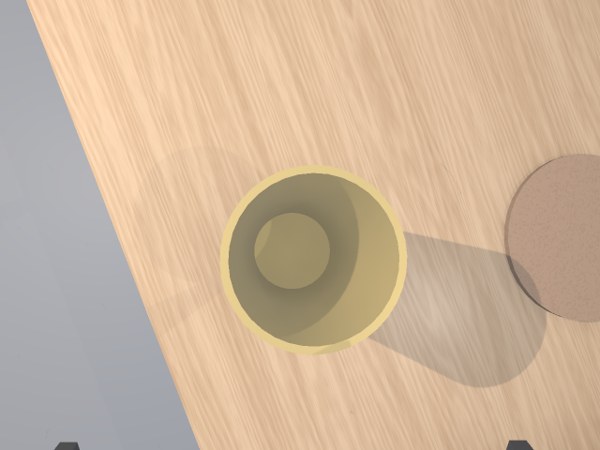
(1) Estimate the true distance between the coaster near x=558, y=236 and the spot at x=528, y=323. Tell me briefly.
Solution: Close to 5.5 centimeters.
(2) In this photo, does the cup near x=313, y=260 lie less than 60 centimeters from the point the shot was taken from?
Solution: Yes.
(3) What's the distance from my viewpoint to the coaster near x=558, y=236? Tell me briefly.
Solution: About 25.1 centimeters.
(4) What distance separates the spot at x=137, y=48 from the cup near x=313, y=260? Tell me briefly.
Solution: About 15.0 centimeters apart.
(5) Can you tell how far the spot at x=154, y=441 is from the camera? Tell me briefly.
Solution: 80.2 centimeters from the camera.
